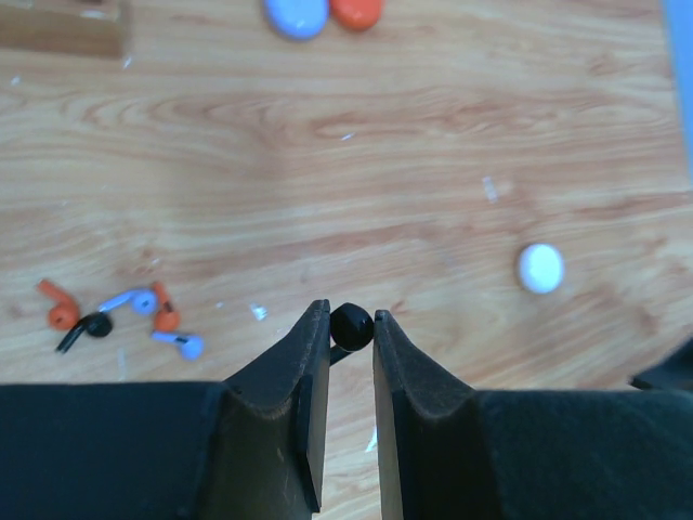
the depth at the spot at (496, 218), in meters?
0.416 m, roughly.
Which would the camera see as farther away: the spot at (653, 104) or the spot at (392, 363)?
It's the spot at (653, 104).
Distance between the spot at (265, 294) and the spot at (653, 104) please
In meters, please.
Roughly 0.573 m.
